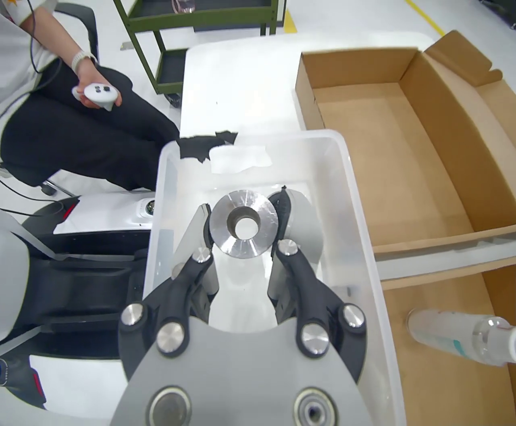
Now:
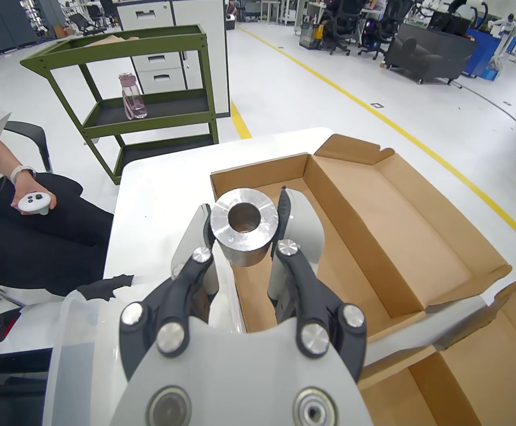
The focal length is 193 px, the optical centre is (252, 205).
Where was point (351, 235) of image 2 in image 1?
[452, 148]
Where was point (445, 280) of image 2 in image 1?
out of view
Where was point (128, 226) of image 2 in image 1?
[199, 111]
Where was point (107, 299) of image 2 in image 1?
[202, 162]
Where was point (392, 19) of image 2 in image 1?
out of view
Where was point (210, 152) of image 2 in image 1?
[285, 43]
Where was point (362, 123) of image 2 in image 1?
hidden
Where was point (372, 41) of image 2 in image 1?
out of view
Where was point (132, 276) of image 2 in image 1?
[237, 135]
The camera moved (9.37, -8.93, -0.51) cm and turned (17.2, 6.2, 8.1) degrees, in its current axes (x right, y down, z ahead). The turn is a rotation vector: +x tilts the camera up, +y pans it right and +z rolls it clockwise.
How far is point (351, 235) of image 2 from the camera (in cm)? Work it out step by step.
Same point in image 1: (452, 148)
Lens distortion: too large to triangulate
Depth ≈ 31.9 cm
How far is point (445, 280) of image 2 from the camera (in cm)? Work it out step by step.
Same point in image 1: out of view, so can't triangulate
Depth ≈ 25.4 cm
